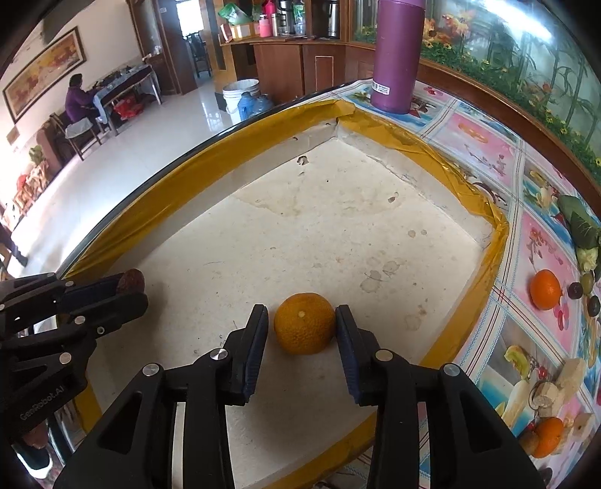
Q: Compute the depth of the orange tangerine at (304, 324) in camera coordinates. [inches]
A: About 4.0 in.
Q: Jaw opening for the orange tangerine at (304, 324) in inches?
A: About 1.2 in.
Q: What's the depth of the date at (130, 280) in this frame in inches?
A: About 4.6 in.
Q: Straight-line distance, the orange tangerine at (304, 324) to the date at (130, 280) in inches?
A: About 4.4 in.
